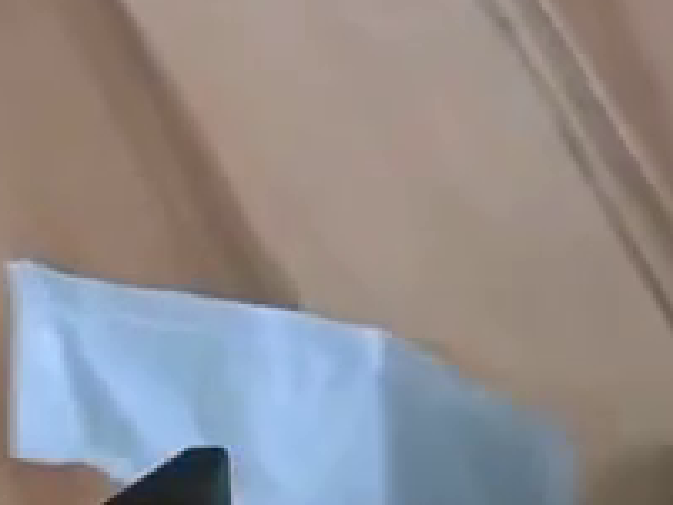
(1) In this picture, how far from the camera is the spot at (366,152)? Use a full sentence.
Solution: The picture puts the spot at (366,152) at a depth of 12.1 centimeters.
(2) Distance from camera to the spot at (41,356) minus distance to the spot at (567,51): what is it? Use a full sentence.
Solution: Along the viewing axis, the spot at (41,356) lies beyond the spot at (567,51) by 4.0 centimeters.
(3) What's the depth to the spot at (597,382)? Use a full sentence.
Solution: The distance from the camera to the spot at (597,382) is 11.1 centimeters.
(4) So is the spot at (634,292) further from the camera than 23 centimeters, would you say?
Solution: nope
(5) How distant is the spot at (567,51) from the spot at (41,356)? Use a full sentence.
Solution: The spot at (41,356) and the spot at (567,51) sit about 8.2 centimeters from each other.
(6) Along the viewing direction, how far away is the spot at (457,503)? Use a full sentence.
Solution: By my estimate, the spot at (457,503) is 12.1 centimeters from the camera.
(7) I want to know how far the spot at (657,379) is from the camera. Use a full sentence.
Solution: The distance from the camera to the spot at (657,379) is 10.8 centimeters.
